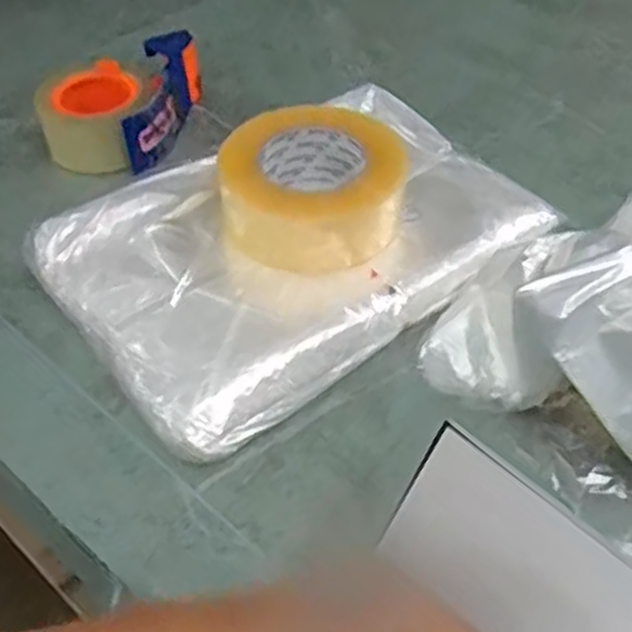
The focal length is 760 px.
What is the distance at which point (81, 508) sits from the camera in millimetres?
453

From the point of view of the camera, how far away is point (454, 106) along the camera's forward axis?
0.753 meters

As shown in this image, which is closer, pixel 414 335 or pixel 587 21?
pixel 414 335

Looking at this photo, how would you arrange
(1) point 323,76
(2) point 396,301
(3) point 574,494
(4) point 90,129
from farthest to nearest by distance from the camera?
1. (1) point 323,76
2. (4) point 90,129
3. (2) point 396,301
4. (3) point 574,494

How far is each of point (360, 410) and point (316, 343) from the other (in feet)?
0.175

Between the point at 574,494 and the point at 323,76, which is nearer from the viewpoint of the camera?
the point at 574,494

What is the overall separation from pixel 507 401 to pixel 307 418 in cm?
13.0

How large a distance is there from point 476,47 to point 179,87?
1.119ft

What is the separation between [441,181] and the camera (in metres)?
0.610

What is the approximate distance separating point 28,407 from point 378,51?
54.4 cm

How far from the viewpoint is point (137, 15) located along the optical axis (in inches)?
33.68

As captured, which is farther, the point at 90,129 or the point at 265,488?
the point at 90,129

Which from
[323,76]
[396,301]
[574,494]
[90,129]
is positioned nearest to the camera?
[574,494]

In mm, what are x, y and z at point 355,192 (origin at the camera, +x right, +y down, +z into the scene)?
(27, -87, 535)

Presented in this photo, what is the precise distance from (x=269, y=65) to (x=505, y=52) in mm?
259

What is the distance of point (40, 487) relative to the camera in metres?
0.475

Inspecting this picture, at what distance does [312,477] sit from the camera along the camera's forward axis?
0.464m

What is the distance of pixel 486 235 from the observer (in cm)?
56.1

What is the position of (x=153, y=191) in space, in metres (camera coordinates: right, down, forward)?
(-0.124, -0.095, 0.582)

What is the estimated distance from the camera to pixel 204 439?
463mm

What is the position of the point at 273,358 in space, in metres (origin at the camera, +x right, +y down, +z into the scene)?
(-0.027, 0.027, 0.489)

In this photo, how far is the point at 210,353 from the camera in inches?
18.71

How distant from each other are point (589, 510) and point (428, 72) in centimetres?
52.0
